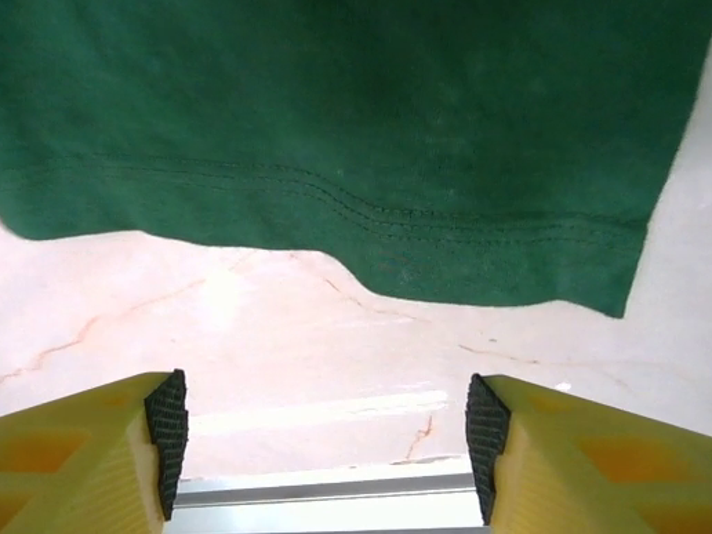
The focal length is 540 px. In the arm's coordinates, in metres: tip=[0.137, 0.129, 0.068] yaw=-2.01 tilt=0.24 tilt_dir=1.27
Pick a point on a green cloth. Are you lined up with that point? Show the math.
Green cloth: pixel (425, 79)
Where the gripper would land: (376, 243)
Offset right in the picture ≈ 0.009 m
Offset up in the picture ≈ 0.042 m
Picture right, in the arm's axes = (cos(yaw), sin(yaw)) = (cos(-2.01), sin(-2.01)) = (-0.425, -0.905)
Picture up, in the arm's axes = (-sin(yaw), cos(yaw)) = (0.905, -0.425)
Move = offset right × picture right + offset up × picture up = 0.009 × (-0.425, -0.905) + 0.042 × (0.905, -0.425) = (0.034, -0.026) m
Target = tip + move = (0.137, 0.129) + (0.034, -0.026) = (0.171, 0.103) m
Distance to move = √(0.034² + (-0.026)²) = 0.043 m
Lined up (within 0.02 m)? 0.043 ≥ 0.02, so no
